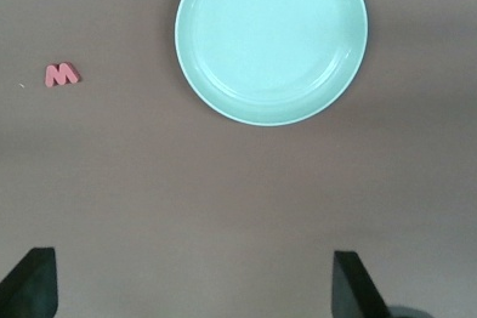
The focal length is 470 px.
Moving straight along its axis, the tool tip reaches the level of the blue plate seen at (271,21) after 347 mm.
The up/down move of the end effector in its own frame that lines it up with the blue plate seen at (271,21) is 94 mm up.
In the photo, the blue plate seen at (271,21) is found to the right of the gripper.
